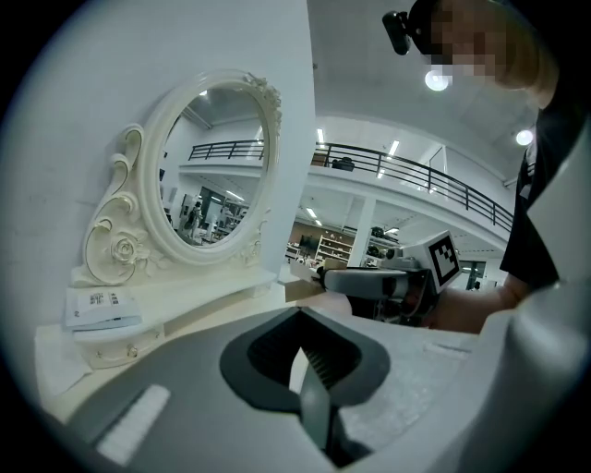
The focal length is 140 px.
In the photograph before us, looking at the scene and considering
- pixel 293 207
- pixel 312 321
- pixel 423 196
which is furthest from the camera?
pixel 423 196

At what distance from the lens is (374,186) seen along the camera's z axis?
2.605 m

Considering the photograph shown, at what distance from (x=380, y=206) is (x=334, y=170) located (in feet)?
4.503

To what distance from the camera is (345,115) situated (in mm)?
3231

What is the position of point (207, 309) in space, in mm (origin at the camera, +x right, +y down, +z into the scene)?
(-295, 238, 385)

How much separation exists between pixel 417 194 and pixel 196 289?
12.028 feet

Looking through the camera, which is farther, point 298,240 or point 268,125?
point 298,240

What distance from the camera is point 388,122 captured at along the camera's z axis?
297.1 centimetres

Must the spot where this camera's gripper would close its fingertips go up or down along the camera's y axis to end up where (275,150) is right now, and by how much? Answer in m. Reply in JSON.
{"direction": "up", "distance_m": 0.456}

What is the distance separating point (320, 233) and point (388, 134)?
14.355 feet

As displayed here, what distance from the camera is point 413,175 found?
2.841m

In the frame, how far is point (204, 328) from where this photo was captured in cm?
30.3

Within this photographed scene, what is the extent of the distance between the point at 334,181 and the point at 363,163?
1042 mm

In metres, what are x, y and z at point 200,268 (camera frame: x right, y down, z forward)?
(-0.307, 0.100, 0.391)

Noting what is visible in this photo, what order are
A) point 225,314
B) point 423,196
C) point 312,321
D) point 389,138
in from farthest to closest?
point 389,138 → point 423,196 → point 225,314 → point 312,321

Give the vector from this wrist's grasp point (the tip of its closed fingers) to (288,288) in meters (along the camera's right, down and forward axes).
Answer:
(-0.018, 0.010, 0.056)

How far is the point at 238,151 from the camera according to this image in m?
3.514

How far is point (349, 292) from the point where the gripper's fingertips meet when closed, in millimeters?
61

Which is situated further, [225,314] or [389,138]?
[389,138]

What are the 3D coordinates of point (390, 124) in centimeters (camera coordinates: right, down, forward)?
(277.9, -336.6, 299.6)

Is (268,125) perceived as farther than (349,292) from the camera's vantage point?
Yes

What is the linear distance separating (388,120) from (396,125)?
11.88 inches

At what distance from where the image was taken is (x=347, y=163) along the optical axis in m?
3.148

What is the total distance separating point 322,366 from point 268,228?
72.3cm

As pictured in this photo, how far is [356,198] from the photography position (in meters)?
3.108

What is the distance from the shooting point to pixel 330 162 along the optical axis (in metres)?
3.176

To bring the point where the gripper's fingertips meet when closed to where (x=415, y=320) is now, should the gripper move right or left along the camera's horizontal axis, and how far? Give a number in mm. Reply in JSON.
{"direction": "right", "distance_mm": 147}
